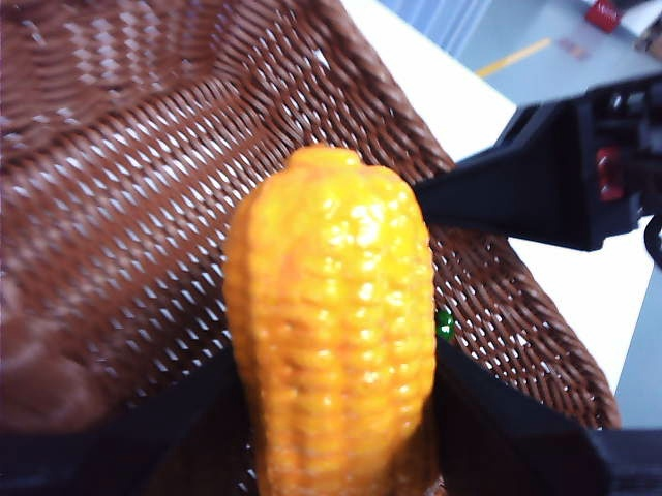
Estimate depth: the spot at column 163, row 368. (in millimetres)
About 200 mm
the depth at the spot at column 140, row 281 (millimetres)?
About 206 mm
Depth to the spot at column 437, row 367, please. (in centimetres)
About 11.1 cm
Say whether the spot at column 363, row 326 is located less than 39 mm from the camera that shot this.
No
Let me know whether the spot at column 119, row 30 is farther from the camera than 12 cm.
Yes
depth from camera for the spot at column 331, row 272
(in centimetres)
About 8.8 cm
